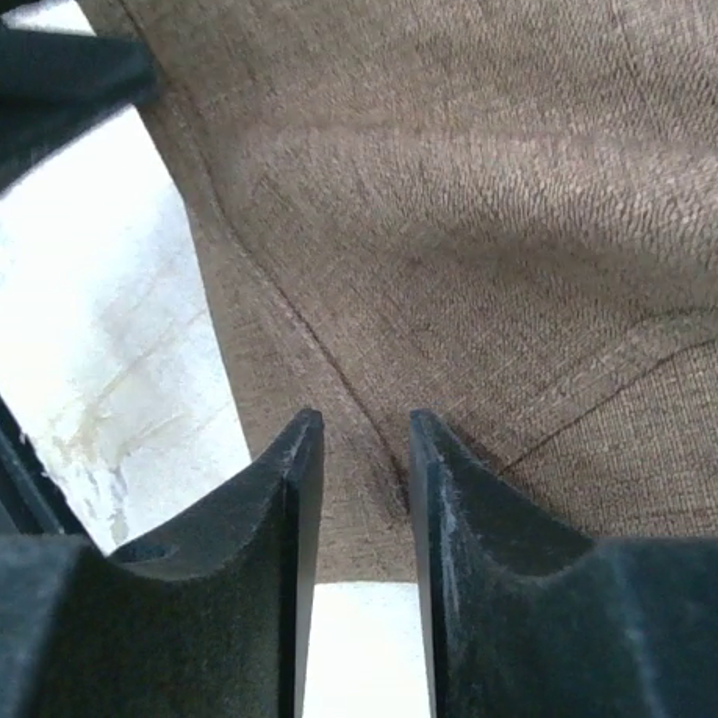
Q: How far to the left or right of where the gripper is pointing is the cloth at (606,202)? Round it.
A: 4 cm to the right, approximately.
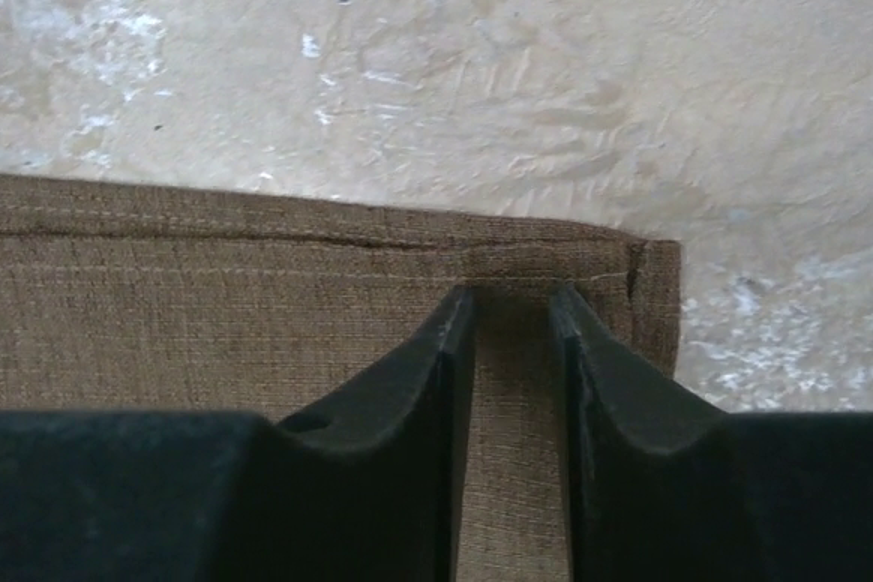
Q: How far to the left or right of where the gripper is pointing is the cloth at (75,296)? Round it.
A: 11 cm to the left, approximately.
